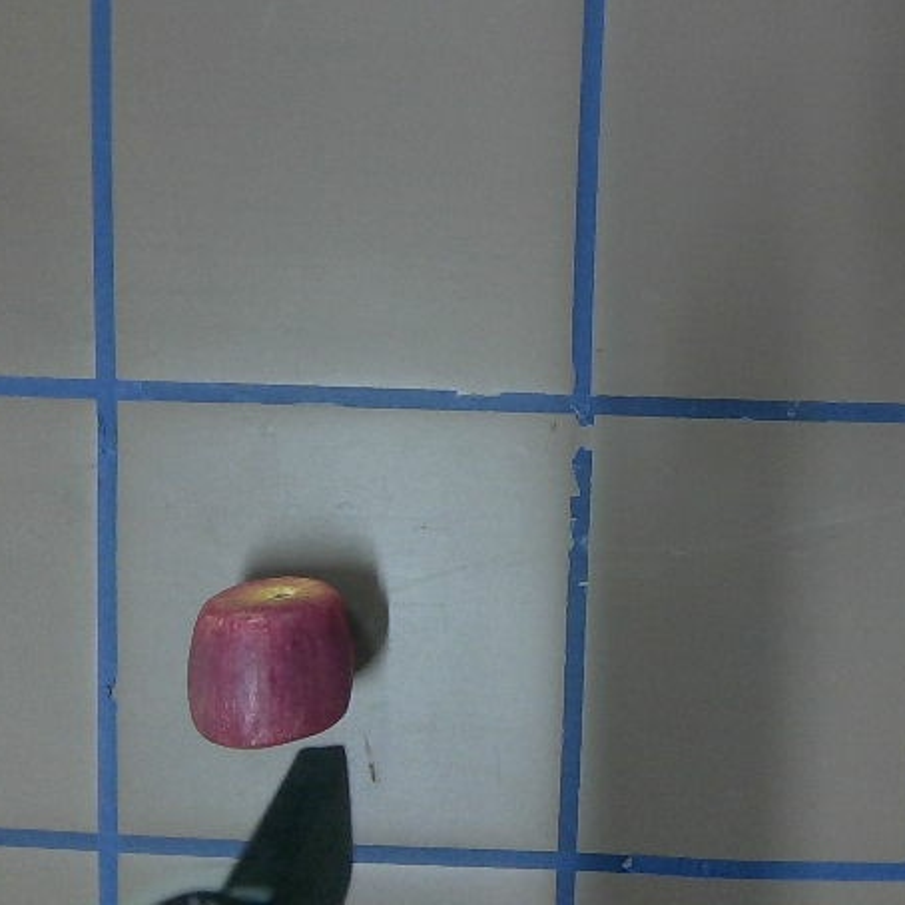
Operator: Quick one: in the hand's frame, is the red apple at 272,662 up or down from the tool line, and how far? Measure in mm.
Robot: down 72 mm
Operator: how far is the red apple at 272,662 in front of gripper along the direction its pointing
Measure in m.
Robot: 0.238 m
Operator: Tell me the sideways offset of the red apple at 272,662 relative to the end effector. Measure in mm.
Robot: left 138 mm
